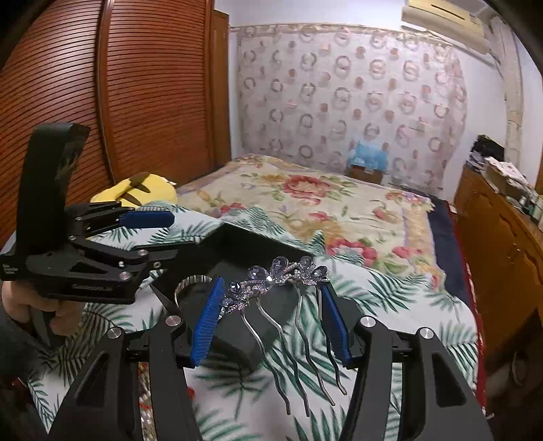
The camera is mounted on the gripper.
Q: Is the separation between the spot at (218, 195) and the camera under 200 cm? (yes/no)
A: yes
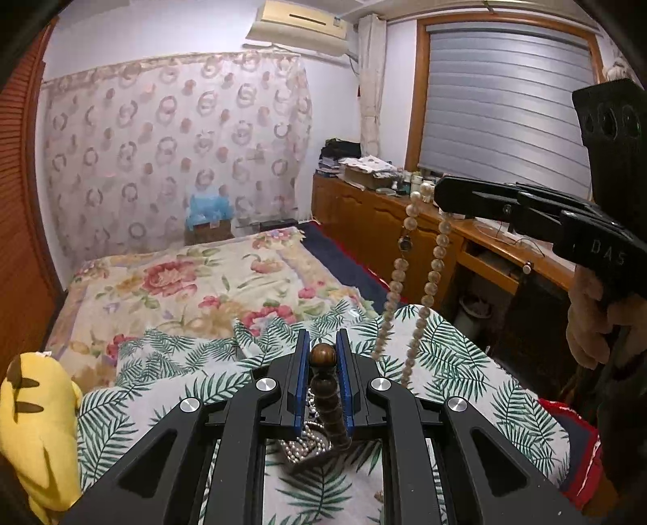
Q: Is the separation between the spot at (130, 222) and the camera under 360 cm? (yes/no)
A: yes
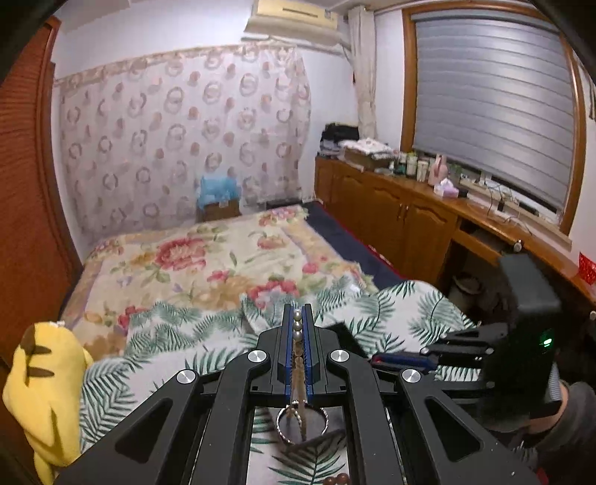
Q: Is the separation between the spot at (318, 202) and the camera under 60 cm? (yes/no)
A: no
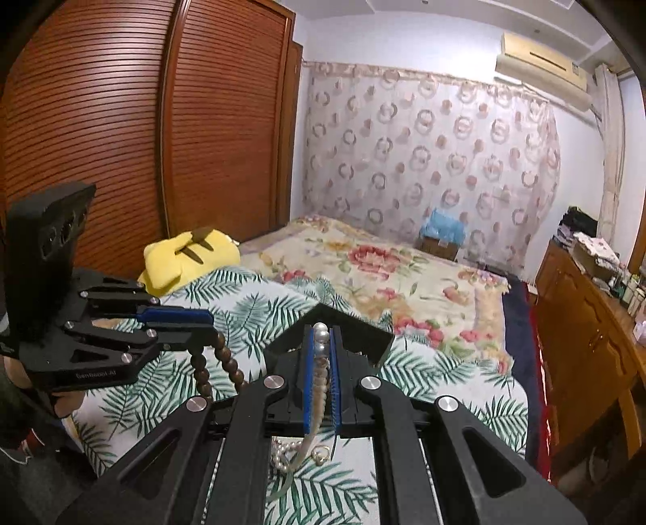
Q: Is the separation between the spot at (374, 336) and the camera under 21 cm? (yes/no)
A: no
